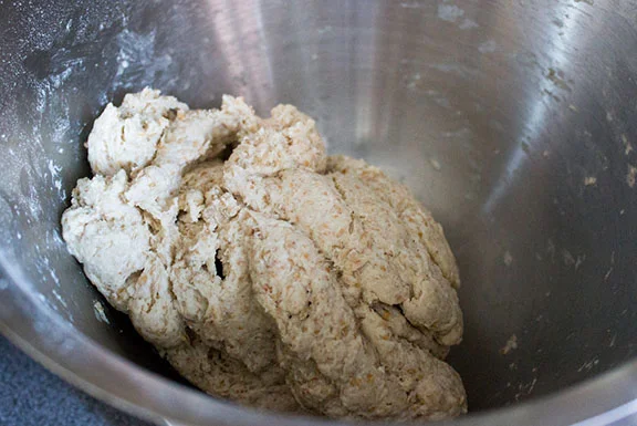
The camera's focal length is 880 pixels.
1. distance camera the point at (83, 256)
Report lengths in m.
The depth is 0.313 m.
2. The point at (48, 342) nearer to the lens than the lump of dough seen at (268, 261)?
yes
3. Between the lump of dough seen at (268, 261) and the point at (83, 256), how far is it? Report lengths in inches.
It's about 2.6 in.
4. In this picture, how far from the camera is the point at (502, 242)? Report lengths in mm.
Its depth is about 381 mm.
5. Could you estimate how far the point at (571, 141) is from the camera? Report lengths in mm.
Depth: 356 mm.
